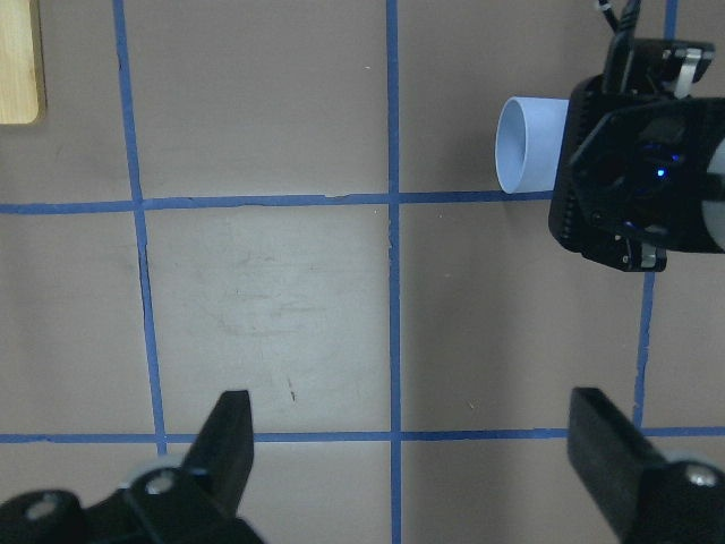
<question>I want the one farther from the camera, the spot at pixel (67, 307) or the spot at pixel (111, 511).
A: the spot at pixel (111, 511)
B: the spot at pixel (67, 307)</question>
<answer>B: the spot at pixel (67, 307)</answer>
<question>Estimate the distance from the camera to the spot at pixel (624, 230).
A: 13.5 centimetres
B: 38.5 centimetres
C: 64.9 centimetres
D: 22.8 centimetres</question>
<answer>D: 22.8 centimetres</answer>
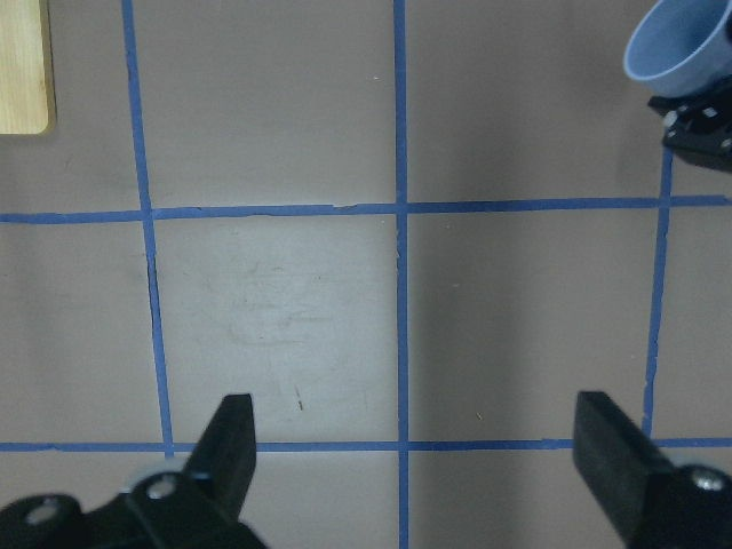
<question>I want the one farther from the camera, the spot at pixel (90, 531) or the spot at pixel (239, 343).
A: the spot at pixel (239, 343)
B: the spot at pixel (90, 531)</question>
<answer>A: the spot at pixel (239, 343)</answer>
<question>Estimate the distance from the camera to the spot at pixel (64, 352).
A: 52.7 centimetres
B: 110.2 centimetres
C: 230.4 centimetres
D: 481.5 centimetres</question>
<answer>A: 52.7 centimetres</answer>
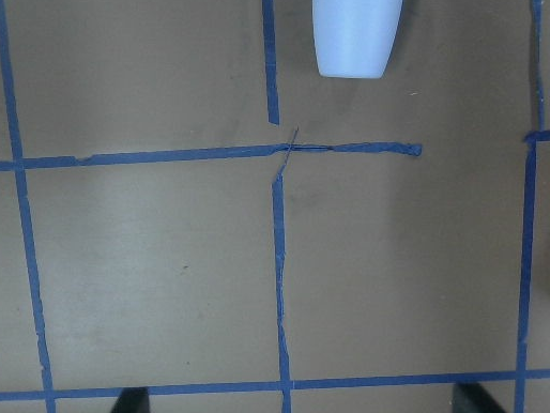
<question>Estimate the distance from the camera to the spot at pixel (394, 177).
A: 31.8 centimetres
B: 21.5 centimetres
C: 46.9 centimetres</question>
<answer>C: 46.9 centimetres</answer>
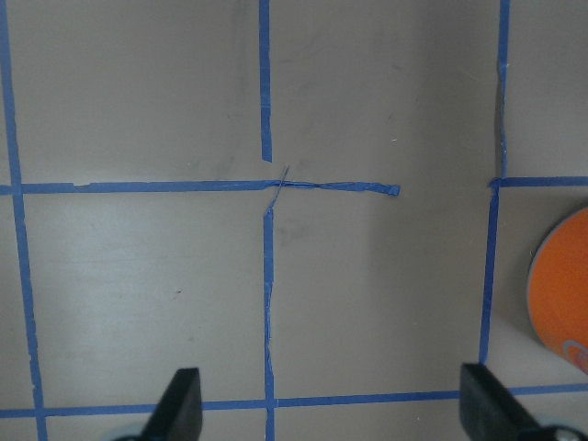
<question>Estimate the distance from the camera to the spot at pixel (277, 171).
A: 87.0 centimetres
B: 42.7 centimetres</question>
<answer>B: 42.7 centimetres</answer>
